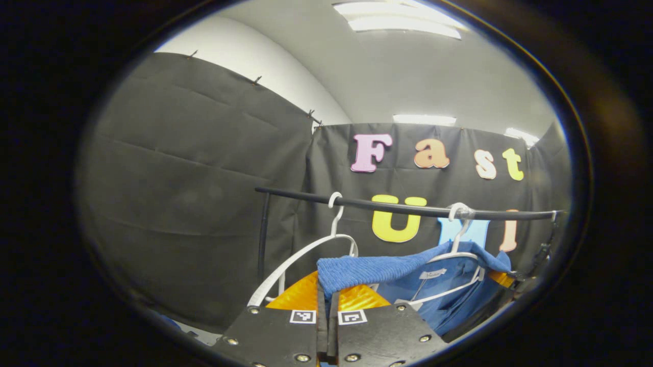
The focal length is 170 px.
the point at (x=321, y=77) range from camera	196.5 cm.
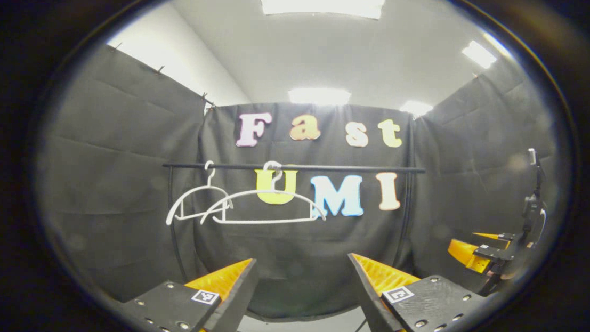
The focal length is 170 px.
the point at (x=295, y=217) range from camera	112.6 cm.
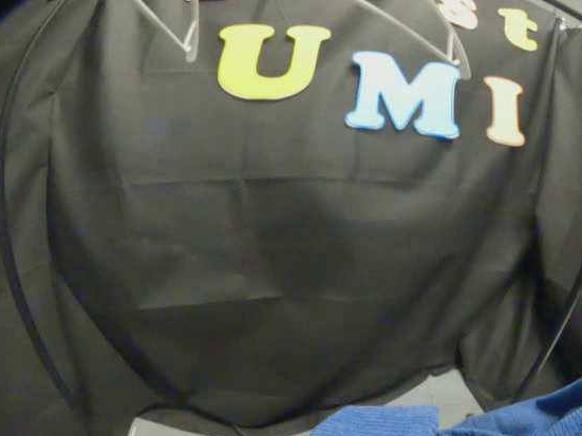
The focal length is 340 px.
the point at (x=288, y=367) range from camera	103.2 cm.
